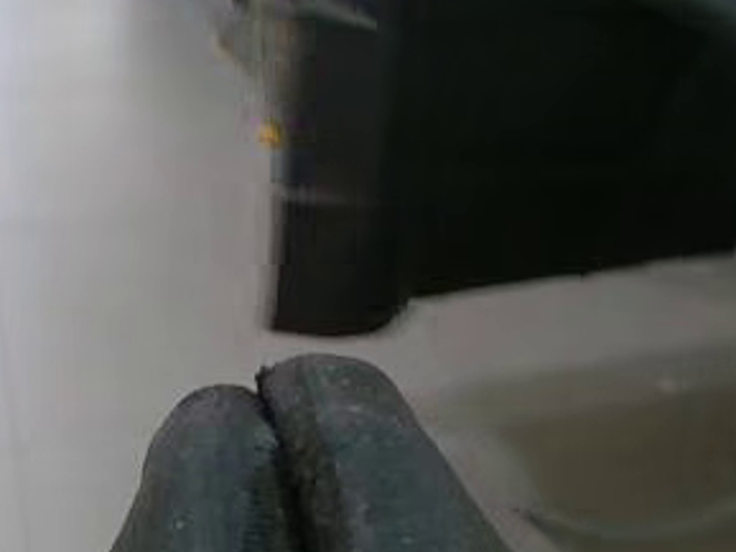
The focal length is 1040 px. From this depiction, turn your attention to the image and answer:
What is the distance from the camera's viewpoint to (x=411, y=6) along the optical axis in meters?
0.866

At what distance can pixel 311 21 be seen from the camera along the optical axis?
2.973 feet

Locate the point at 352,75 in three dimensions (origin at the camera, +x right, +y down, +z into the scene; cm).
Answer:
(-1.5, -17.2, 90.7)

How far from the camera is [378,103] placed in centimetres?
90.9

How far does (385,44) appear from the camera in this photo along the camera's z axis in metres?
0.883

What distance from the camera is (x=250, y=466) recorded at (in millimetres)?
76

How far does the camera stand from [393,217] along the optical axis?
0.972 meters

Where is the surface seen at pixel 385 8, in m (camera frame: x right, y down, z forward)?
(0.013, -0.219, 0.871)

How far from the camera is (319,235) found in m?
0.994

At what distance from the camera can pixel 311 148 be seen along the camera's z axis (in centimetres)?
95.2

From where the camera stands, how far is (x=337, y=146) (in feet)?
3.094

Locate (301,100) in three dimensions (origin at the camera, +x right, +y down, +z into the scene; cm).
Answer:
(-6.1, -15.7, 94.1)
